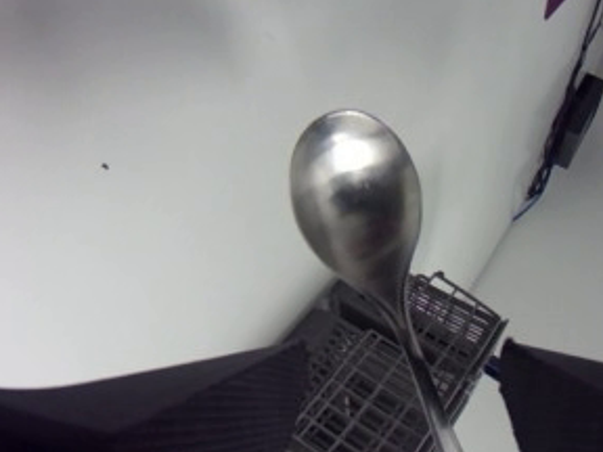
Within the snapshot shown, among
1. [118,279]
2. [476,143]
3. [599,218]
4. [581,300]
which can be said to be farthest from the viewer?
[599,218]

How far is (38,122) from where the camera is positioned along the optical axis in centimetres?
12.3

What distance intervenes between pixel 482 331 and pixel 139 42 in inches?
10.38

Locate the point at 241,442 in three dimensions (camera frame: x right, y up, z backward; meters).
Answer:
(-0.013, -0.042, -0.086)

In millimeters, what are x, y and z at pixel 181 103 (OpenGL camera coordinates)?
(-44, 43, -164)

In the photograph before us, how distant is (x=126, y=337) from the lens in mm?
193

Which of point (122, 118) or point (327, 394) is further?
point (327, 394)

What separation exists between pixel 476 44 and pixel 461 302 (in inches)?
8.15

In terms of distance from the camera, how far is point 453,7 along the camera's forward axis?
0.287 m

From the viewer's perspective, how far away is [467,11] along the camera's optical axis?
0.998ft

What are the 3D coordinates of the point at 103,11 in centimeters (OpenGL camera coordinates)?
(-6.1, 6.1, -12.2)

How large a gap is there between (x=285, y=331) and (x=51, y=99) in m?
0.229

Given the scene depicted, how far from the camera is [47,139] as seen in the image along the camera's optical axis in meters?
0.128

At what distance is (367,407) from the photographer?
0.268 meters

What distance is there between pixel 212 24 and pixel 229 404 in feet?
0.419

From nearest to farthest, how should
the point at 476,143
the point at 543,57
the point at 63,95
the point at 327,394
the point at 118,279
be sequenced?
the point at 63,95, the point at 118,279, the point at 327,394, the point at 476,143, the point at 543,57

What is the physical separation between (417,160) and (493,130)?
7.71 inches

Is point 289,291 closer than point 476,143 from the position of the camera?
Yes

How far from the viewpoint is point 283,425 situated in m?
0.105

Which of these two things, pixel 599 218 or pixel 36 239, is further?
pixel 599 218

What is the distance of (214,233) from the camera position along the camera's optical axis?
21.3cm

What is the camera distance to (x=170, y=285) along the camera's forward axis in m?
0.204
